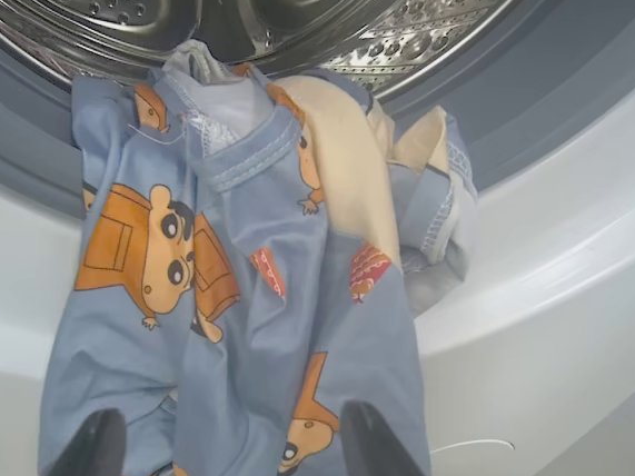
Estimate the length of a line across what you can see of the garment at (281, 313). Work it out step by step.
Actual span ≈ 12.8 cm
Edges: (72, 293), (413, 326)
Apparent span = √((413 - 72)² + (326 - 293)²) = 343 px
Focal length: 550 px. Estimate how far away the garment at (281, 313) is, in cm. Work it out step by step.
Depth = focal length · actual span / apparent span = 550 · 12.8 / 343 = 20.5 cm
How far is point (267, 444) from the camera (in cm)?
21.3
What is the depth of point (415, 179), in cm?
20.0
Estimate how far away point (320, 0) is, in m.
0.521
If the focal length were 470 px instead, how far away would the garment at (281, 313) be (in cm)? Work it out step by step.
Depth = focal length · actual span / apparent span = 470 · 12.8 / 343 = 17.5 cm
